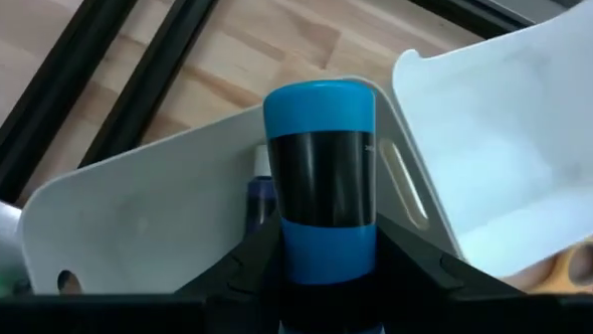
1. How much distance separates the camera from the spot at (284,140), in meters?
0.081 m or so.
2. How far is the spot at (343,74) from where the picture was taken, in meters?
The spot at (343,74) sits about 0.268 m away.
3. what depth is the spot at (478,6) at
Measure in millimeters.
It's 286 mm away.
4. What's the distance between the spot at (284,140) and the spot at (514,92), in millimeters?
Roughly 285 mm.
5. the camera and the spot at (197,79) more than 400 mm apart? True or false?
false
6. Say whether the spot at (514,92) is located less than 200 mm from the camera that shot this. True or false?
false
